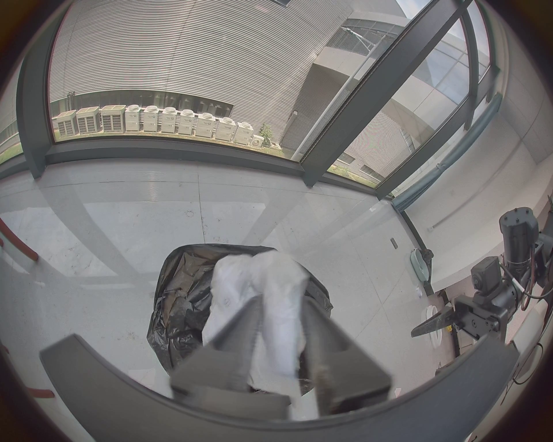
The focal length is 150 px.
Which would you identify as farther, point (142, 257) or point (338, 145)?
point (338, 145)

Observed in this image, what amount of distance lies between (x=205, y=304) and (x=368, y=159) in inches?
60.79

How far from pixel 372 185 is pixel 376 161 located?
20.51 inches

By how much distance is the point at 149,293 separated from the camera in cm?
28.8

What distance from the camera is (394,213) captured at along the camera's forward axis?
6.202 ft

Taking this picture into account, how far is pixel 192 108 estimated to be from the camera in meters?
0.461

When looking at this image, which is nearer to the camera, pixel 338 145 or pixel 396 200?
pixel 338 145

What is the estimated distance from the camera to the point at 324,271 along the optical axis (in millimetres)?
620

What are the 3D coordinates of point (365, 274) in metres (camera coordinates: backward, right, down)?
(-0.750, 0.512, 0.305)

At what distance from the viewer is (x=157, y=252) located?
35.2 cm

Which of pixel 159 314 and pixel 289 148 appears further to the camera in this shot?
pixel 289 148

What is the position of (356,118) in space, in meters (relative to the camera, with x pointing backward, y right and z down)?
(-0.619, 0.417, -0.534)

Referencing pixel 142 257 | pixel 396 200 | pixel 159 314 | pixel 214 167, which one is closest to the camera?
pixel 159 314

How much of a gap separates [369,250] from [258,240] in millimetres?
812

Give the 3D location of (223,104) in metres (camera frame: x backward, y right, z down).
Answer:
(-0.500, -0.215, -0.484)

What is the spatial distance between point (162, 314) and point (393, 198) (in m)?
2.950

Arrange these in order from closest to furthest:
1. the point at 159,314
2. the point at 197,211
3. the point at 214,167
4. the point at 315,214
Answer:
the point at 159,314, the point at 197,211, the point at 214,167, the point at 315,214

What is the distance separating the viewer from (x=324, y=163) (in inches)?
32.06

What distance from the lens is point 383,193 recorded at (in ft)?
5.665

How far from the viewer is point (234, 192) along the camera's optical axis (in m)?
0.617

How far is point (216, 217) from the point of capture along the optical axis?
512 mm

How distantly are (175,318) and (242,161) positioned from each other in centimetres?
69.6

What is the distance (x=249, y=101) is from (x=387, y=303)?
4.260ft
